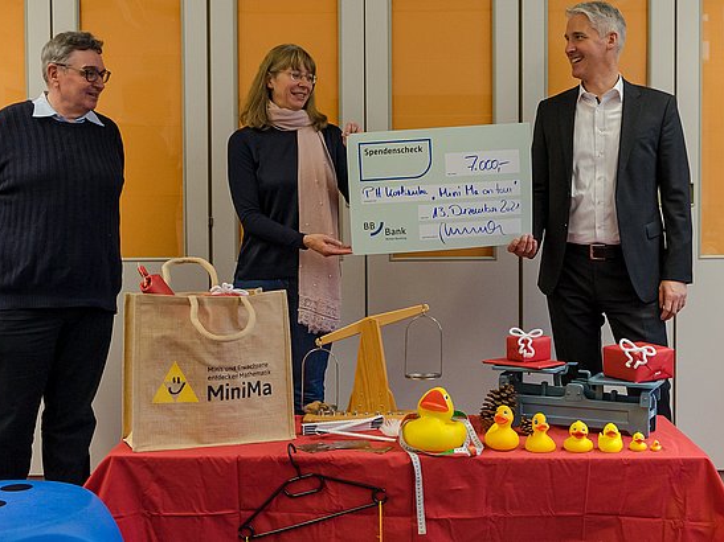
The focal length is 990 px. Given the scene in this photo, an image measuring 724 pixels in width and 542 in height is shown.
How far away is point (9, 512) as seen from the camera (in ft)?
5.92

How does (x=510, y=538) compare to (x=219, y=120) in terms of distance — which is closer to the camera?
(x=510, y=538)

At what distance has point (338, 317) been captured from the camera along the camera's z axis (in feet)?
10.7

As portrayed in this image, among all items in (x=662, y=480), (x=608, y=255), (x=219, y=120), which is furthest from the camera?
(x=219, y=120)

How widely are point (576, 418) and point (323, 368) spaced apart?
107cm

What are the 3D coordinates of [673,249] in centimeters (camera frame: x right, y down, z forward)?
(93, -7, 298)

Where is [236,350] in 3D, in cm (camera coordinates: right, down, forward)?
(-29, 18, 224)

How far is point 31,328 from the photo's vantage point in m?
2.72

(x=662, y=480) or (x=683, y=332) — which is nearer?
(x=662, y=480)

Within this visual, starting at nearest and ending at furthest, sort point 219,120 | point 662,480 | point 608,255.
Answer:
1. point 662,480
2. point 608,255
3. point 219,120

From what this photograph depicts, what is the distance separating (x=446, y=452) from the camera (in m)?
2.12

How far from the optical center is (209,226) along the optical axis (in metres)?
3.80

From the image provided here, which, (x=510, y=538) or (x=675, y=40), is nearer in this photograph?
(x=510, y=538)

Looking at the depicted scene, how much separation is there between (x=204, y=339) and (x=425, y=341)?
5.65 ft

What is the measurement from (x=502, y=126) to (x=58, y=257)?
1306mm

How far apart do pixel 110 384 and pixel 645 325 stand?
2032 mm

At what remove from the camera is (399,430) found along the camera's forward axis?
7.40 ft

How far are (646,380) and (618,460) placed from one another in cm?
24

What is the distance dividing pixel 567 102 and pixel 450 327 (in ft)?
3.58

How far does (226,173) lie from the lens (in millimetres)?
3794

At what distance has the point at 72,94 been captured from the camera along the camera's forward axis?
9.22 ft

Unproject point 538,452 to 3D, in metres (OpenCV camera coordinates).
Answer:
(0.38, 0.39, 2.15)

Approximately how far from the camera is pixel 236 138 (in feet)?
10.7
